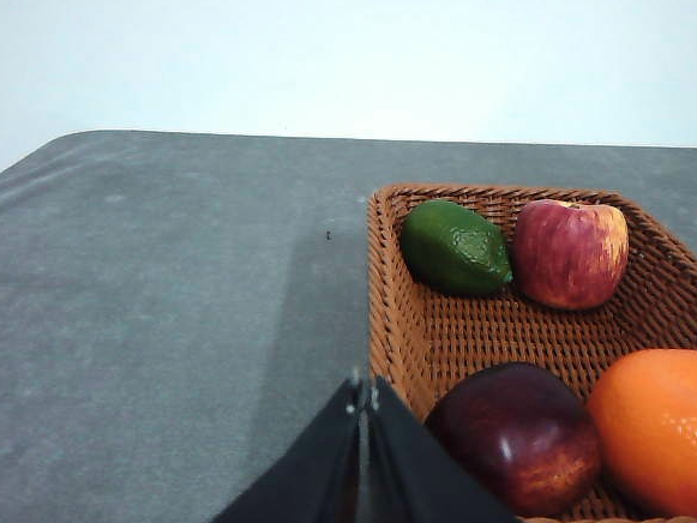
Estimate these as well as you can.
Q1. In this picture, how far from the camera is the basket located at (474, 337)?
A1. 33.7cm

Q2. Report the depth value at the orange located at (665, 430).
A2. 20.3cm

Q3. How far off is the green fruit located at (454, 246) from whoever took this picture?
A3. 35.1cm

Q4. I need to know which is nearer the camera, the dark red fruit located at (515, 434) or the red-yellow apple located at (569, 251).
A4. the dark red fruit

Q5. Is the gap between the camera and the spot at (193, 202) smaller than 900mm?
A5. yes

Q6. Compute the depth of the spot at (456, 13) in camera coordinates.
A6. 63.6cm

